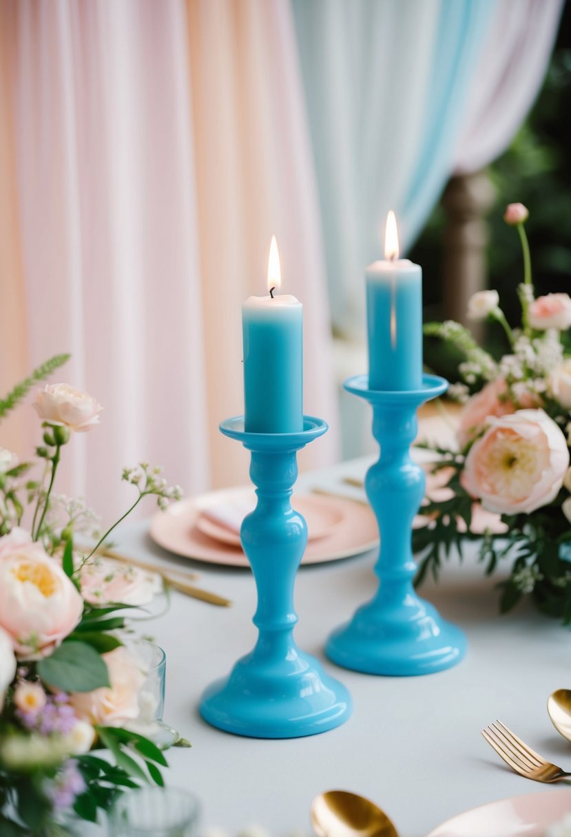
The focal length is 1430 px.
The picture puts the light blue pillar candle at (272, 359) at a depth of 95.2 centimeters.
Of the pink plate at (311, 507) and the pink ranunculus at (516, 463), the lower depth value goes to the pink ranunculus.
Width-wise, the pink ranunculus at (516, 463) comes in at 8.4 centimeters.
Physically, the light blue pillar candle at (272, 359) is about 12.6 centimeters in length.
